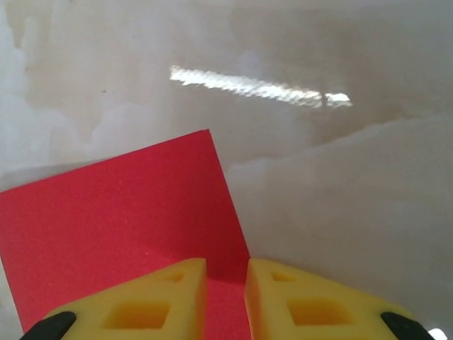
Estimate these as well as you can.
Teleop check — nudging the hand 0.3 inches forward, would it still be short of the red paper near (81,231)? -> yes
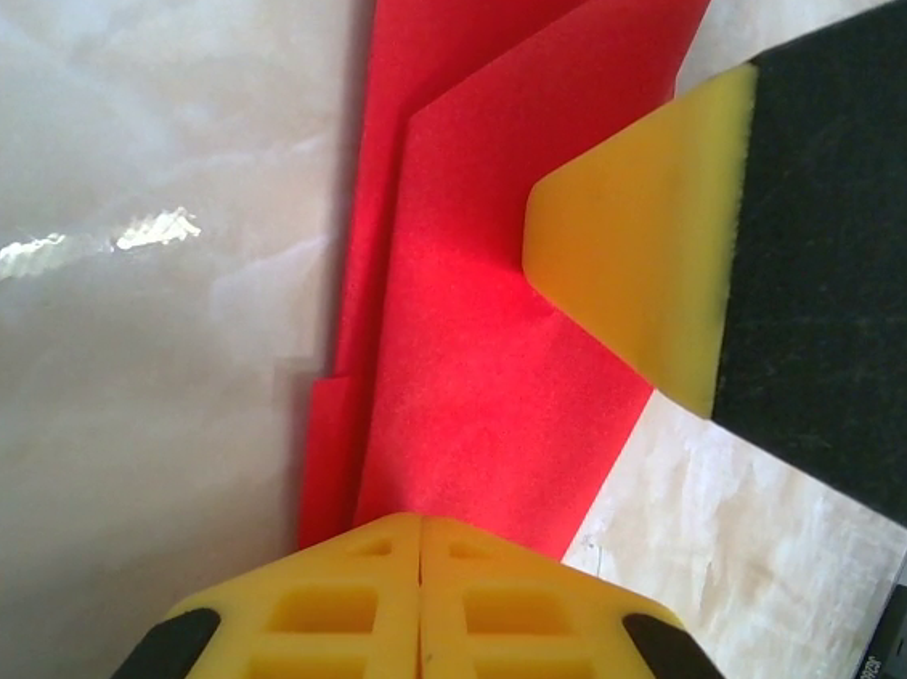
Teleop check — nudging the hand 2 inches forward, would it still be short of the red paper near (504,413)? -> no
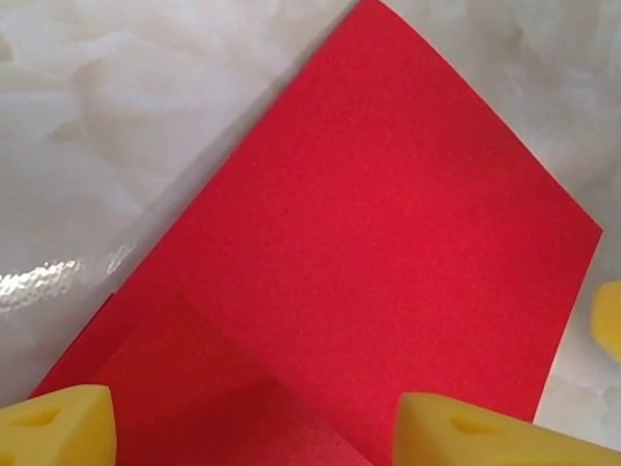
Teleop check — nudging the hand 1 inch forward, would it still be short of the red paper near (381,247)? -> yes
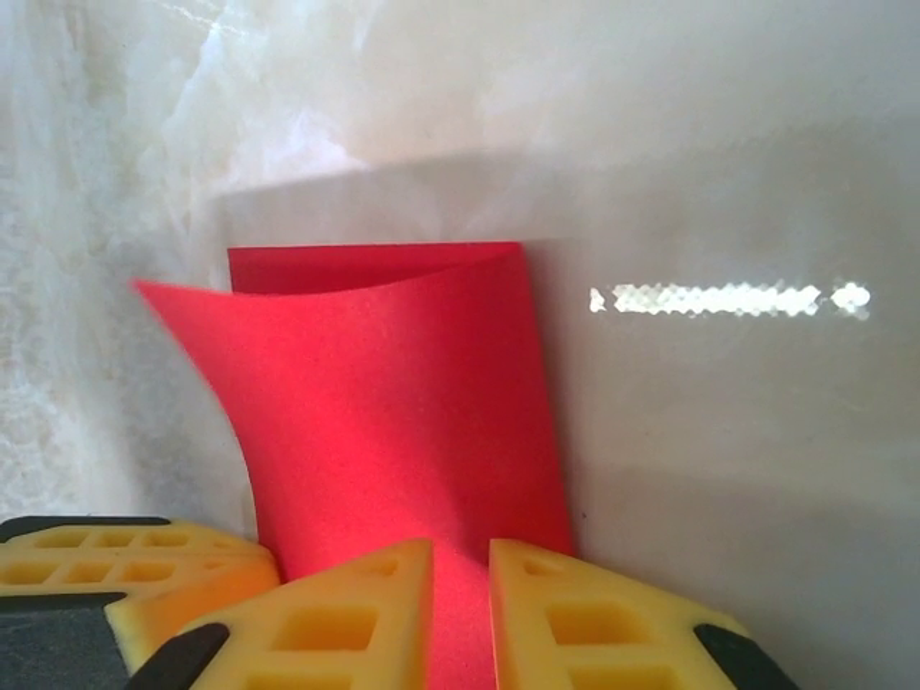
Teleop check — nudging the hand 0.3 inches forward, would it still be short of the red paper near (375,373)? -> yes
